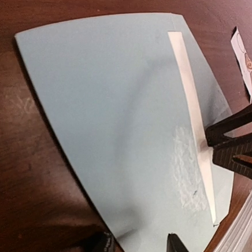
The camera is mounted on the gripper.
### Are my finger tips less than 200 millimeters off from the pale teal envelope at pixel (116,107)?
yes

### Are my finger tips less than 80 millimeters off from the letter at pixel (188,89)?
no

